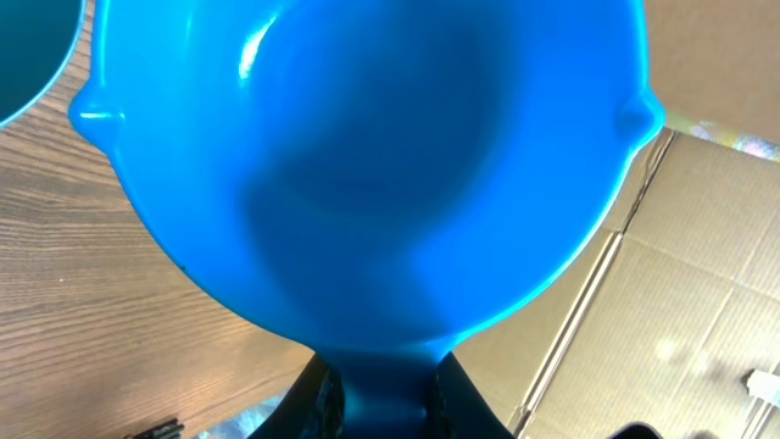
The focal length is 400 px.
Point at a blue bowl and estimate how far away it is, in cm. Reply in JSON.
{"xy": [369, 150], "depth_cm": 10.5}
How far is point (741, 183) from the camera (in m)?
0.674
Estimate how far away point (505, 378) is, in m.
0.798
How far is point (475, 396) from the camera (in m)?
0.067
